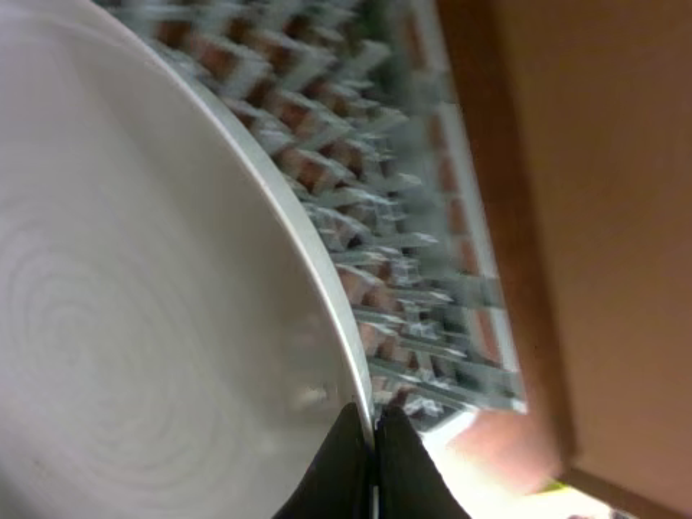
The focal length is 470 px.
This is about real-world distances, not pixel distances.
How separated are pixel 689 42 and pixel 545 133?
17.4 centimetres

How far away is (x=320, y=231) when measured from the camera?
43.2 cm

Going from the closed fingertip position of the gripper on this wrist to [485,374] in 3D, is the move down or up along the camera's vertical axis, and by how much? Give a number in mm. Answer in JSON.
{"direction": "down", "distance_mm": 80}

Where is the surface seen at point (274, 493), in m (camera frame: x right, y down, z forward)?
(-0.017, 0.055, 0.111)

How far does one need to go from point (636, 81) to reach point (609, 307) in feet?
0.852

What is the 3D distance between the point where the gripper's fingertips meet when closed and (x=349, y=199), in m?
0.363

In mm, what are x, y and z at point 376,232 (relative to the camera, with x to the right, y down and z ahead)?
(32, -26, 465)

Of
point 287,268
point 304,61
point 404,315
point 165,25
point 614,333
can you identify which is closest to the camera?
point 287,268

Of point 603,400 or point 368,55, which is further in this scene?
point 603,400

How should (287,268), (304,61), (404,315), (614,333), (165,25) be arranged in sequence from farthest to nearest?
1. (614,333)
2. (404,315)
3. (304,61)
4. (165,25)
5. (287,268)

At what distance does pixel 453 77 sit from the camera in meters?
0.534

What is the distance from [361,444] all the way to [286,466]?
0.129 feet

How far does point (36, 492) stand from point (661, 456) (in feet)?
2.123

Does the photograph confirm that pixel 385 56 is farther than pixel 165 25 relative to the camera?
Yes

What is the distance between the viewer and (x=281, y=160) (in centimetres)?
41.5

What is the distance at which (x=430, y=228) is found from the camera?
465 millimetres

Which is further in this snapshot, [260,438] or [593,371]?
[593,371]

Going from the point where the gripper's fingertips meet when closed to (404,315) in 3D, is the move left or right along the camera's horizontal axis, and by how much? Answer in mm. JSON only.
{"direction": "right", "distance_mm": 56}

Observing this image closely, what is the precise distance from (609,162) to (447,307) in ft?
0.813

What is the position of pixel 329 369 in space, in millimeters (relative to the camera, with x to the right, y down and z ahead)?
(-3, 22, 95)

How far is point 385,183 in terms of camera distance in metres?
0.468

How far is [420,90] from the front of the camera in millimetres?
424

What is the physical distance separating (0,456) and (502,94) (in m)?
0.590

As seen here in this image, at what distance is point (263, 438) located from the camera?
0.107 meters

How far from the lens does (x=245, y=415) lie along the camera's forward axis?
10.7cm

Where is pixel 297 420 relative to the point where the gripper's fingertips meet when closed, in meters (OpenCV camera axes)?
(-0.015, 0.000, 0.008)

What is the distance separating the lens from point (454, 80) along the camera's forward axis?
1.758ft
